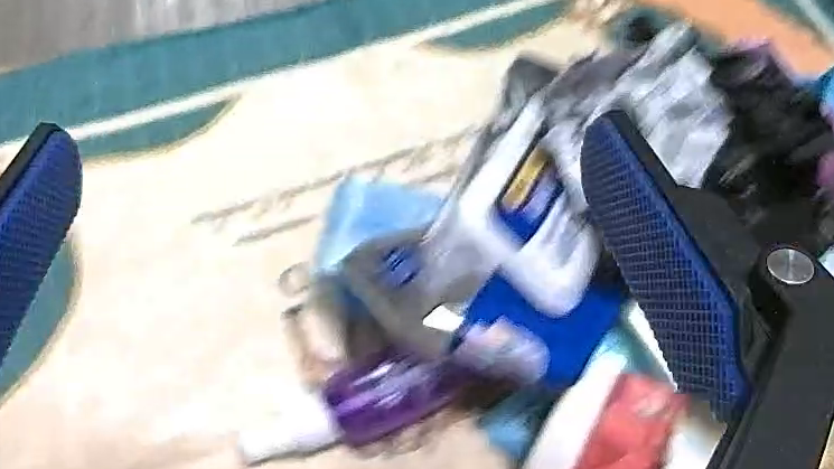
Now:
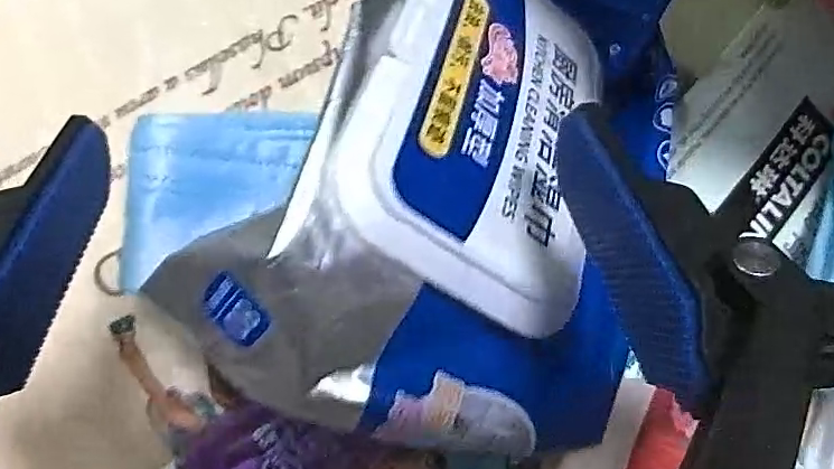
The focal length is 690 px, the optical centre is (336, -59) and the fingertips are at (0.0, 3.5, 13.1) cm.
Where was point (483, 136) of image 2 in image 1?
[538, 205]
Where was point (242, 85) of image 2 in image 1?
[396, 180]
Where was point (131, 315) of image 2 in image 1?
[300, 305]
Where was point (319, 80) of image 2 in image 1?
[443, 184]
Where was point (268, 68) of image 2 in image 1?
[412, 172]
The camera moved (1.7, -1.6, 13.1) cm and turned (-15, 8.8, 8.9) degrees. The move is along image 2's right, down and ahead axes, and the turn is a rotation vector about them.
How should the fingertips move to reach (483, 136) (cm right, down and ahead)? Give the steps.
Same point in image 1: (538, 205)
Lens distortion: too large to triangulate
Depth ~ 13.1 cm
Right of the camera ~ 2.9 cm
Down from the camera ~ 3.9 cm
From the fingertips = (right, down, depth) - fingertips = (2.9, 3.9, 13.1) - (0.0, 3.5, 13.1) = (2.9, 0.4, 0.0) cm
Between the fingers? maybe
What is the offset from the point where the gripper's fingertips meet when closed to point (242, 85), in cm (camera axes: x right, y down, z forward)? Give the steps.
Same point in image 1: (396, 180)
Lens distortion: too large to triangulate
Depth ~ 19.8 cm
Right of the camera = (x - centre x) * depth / focal length = (242 - 336) * 19.8 / 690 = -2.7 cm
Down from the camera = (y - centre y) * depth / focal length = (85 - (-59)) * 19.8 / 690 = 4.1 cm
From the fingertips = (right, down, depth) - fingertips = (-2.7, 4.1, 19.8) - (0.0, 3.5, 13.1) = (-2.7, 0.6, 6.7) cm
Between the fingers? no
